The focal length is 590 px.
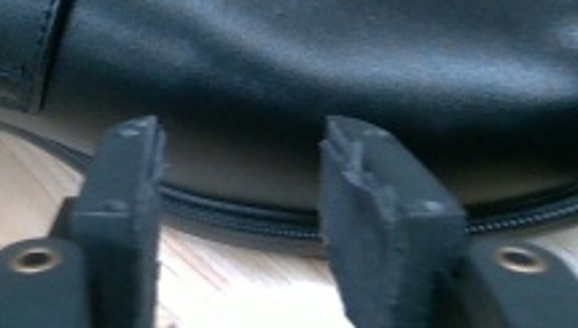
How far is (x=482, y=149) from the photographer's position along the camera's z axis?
4.45 inches

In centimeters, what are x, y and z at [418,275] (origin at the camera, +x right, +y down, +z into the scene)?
(1.6, 1.4, 7.9)

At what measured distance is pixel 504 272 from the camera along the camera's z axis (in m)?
0.073

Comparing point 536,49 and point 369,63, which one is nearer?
point 369,63

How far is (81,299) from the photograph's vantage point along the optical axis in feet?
0.199

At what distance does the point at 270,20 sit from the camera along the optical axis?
12.7 centimetres

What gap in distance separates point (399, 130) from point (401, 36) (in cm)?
1.8

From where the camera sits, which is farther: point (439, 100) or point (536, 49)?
point (536, 49)

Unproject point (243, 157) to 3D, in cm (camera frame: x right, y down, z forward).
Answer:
(-1.0, -0.1, 12.4)

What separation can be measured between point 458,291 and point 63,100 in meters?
0.096

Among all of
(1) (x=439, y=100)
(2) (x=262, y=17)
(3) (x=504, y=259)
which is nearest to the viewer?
(3) (x=504, y=259)

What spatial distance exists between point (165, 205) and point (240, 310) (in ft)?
0.111

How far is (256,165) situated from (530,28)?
6.6 cm

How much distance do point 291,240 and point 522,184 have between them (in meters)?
0.054

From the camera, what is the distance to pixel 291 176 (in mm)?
125

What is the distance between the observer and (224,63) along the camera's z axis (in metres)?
0.120

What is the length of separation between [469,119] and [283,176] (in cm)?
3.8

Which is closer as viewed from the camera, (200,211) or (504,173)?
(504,173)

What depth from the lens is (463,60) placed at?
0.363 ft

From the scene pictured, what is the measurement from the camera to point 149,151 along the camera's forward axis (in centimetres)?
8.3

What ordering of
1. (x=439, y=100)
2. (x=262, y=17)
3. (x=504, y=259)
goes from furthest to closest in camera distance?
(x=262, y=17) > (x=439, y=100) > (x=504, y=259)

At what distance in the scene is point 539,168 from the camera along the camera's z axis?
0.126 metres

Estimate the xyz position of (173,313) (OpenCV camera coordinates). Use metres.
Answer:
(-0.031, 0.040, 0.155)
